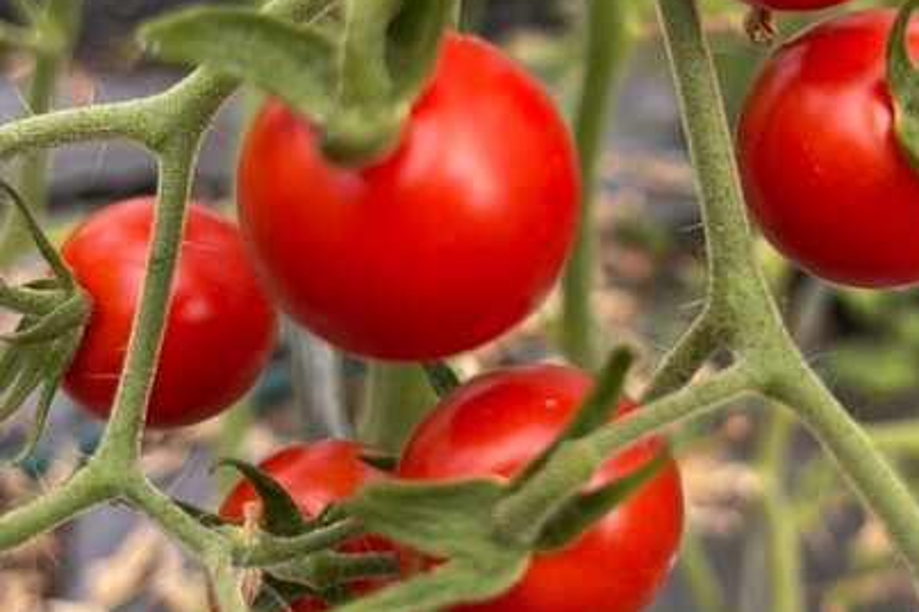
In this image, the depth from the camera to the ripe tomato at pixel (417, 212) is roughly 0.18 m.
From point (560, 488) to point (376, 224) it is 0.03 m.
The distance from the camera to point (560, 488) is 0.17 m.
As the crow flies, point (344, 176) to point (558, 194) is 0.02 m.
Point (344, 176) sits 0.17 m from the camera.
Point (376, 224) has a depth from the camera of 0.18 m.
